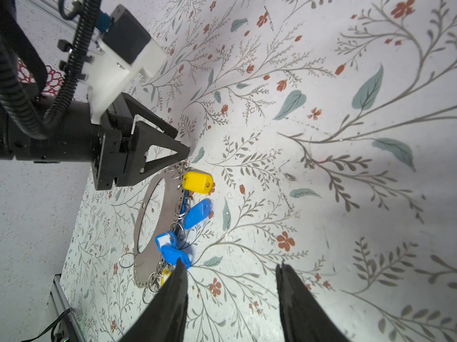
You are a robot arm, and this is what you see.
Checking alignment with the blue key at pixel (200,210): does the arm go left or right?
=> left
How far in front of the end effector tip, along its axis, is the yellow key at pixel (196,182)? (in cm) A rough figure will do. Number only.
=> 14
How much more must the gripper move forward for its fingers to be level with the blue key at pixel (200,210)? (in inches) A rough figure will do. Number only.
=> 4
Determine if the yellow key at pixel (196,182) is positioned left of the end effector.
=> Yep
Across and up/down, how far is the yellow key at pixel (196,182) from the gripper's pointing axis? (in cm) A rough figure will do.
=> 4 to the left; 3 down
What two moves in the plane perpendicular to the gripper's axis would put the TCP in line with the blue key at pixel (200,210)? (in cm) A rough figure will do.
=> 4 to the left; 5 down
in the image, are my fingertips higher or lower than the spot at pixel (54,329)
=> Higher
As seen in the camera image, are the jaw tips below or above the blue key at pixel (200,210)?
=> Below
